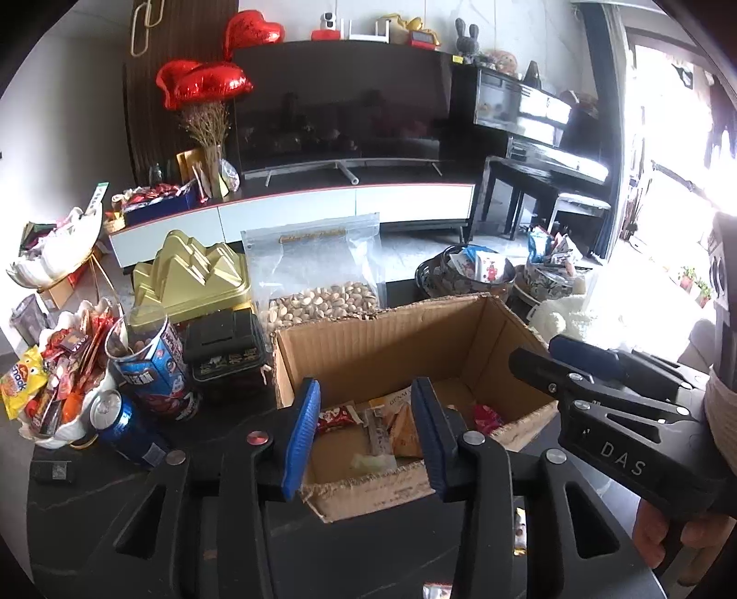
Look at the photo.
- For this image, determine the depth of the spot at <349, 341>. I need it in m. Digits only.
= 0.271
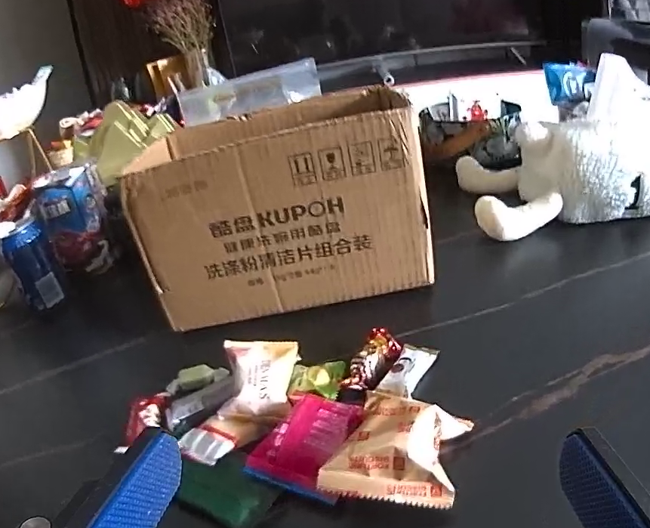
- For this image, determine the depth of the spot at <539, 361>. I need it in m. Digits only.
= 0.287
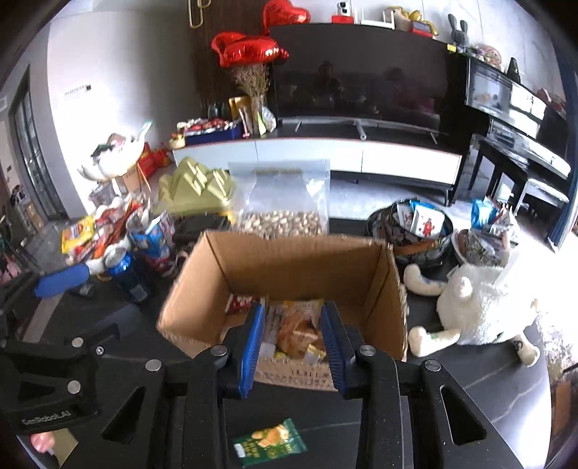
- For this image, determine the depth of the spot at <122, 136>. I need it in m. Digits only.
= 1.531
